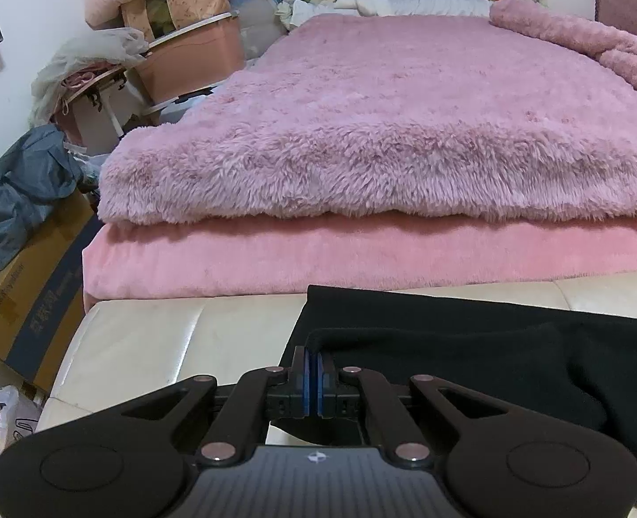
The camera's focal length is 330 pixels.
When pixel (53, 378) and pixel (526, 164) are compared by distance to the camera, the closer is pixel (526, 164).
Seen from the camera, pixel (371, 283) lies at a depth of 33.1 cm.
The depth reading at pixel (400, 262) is 33.1 cm.
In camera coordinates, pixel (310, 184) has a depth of 33.2 cm.
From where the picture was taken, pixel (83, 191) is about 102.5 cm away.
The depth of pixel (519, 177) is 29.5 cm.
